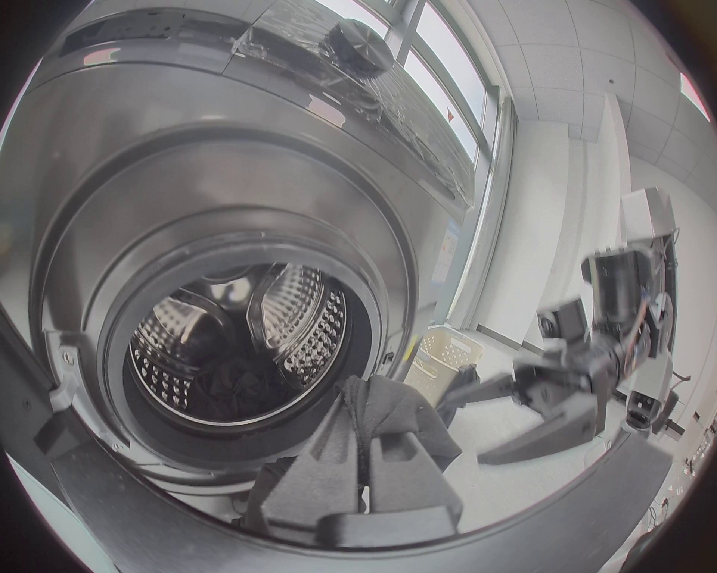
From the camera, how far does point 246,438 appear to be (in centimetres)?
22.9

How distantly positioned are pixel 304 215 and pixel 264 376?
354 mm

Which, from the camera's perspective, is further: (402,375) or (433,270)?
(402,375)

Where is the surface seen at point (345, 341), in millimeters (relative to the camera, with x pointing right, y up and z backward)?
(-21, -92, -315)

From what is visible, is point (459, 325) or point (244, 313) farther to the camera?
point (459, 325)

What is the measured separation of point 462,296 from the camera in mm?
1926

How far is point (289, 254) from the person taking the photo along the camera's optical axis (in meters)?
0.14

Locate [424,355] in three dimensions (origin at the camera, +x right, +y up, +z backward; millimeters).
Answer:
(220, -231, -602)

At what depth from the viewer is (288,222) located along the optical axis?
0.14 metres

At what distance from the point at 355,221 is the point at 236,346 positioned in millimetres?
422

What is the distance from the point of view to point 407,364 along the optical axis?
358 mm

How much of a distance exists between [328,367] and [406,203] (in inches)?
11.65

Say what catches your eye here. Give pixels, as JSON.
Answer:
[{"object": "cloth", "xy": [395, 409]}]

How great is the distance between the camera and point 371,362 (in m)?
0.27

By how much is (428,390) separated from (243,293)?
628mm

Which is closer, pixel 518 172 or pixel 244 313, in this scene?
pixel 244 313

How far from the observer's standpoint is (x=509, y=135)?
1.45 meters

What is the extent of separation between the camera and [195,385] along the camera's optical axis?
26.5cm
